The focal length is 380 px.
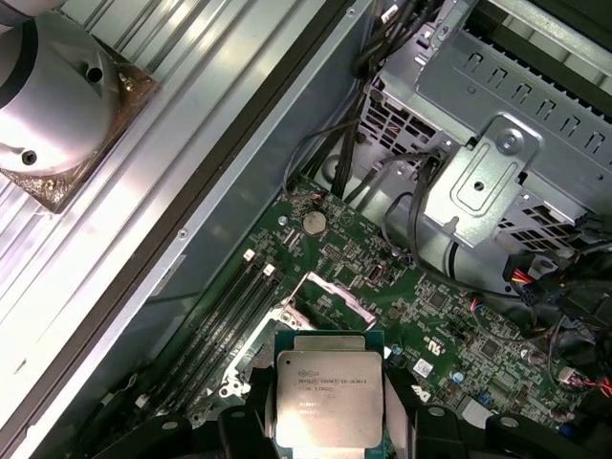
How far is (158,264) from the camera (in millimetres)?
178

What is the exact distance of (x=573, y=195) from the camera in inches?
9.55

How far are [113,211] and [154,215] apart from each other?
0.041 metres

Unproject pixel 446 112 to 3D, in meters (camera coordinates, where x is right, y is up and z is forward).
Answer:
(0.093, 0.081, 0.250)

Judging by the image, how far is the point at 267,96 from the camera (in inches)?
7.23

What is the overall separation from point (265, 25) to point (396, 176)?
196mm

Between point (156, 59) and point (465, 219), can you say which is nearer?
point (465, 219)

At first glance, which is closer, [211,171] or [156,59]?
[211,171]

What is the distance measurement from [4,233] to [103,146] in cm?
13.1

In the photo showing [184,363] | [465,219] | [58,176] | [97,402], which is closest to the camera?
[465,219]

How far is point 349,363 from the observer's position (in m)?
0.147

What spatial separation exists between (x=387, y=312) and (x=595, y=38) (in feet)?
0.733

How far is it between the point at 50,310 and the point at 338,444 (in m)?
0.330

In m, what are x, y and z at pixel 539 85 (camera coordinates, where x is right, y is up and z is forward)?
(0.156, 0.099, 0.249)

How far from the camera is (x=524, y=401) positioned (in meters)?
0.309

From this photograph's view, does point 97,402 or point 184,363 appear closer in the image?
point 97,402

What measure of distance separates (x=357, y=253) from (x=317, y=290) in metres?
0.046

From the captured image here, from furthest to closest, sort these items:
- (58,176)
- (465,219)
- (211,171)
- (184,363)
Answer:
1. (58,176)
2. (184,363)
3. (465,219)
4. (211,171)

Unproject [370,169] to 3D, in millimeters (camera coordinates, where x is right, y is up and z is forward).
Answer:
(59, 59, 346)

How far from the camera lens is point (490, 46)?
25.3 centimetres

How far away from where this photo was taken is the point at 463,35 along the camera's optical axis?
9.94 inches

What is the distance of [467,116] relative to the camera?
0.816ft

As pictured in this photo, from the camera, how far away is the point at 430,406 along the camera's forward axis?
11.4 centimetres
